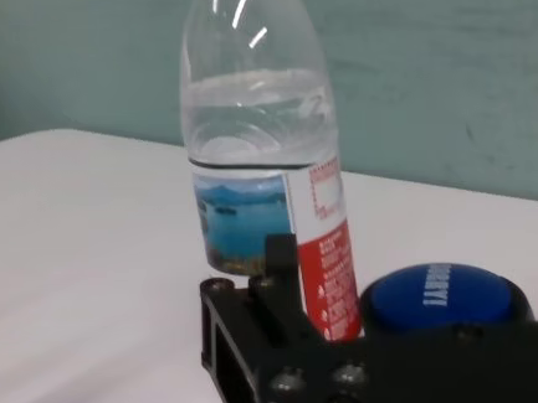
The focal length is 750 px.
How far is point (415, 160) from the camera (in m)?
0.612
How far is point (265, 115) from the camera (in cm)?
28.4
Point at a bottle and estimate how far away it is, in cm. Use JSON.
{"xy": [260, 129], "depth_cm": 28.4}
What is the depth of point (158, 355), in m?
0.403
